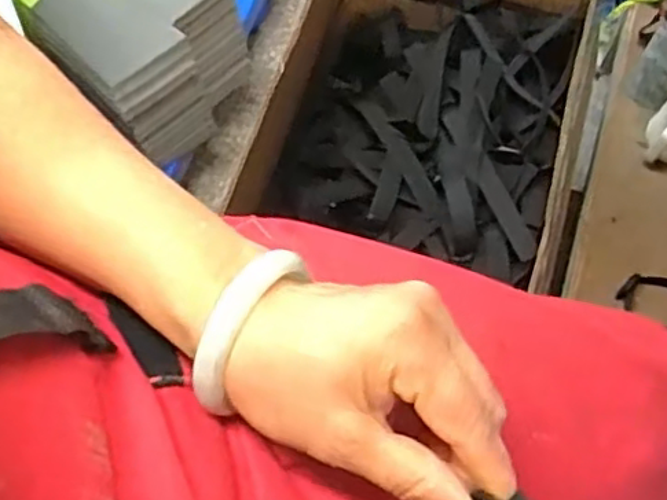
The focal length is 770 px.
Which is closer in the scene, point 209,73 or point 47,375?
point 47,375

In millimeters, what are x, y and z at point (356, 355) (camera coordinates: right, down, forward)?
(8, 36, 263)

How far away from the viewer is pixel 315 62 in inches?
38.92

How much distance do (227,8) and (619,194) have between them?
54.6 cm

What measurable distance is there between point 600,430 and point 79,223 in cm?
26.6

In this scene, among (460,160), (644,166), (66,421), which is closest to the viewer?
(66,421)

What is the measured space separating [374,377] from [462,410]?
0.106 ft

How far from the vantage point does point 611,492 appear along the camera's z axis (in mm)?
386

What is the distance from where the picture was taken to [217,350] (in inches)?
11.44

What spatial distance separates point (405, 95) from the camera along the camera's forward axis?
946mm

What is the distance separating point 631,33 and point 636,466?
840mm

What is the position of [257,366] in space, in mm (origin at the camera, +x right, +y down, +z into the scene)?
(-27, 42, 283)

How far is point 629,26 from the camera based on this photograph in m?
1.080

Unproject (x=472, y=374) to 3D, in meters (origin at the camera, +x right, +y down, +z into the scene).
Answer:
(0.050, 0.045, 0.274)

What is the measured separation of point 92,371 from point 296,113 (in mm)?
758

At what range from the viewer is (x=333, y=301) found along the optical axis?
0.282 m

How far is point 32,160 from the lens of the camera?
0.306 metres

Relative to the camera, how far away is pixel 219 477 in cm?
29.3

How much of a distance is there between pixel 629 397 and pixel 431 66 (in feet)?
2.092

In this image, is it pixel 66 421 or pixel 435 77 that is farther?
pixel 435 77

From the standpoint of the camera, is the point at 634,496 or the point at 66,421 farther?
the point at 634,496

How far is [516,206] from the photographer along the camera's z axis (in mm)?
845

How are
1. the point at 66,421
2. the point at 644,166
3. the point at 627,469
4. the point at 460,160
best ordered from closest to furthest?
the point at 66,421 → the point at 627,469 → the point at 460,160 → the point at 644,166
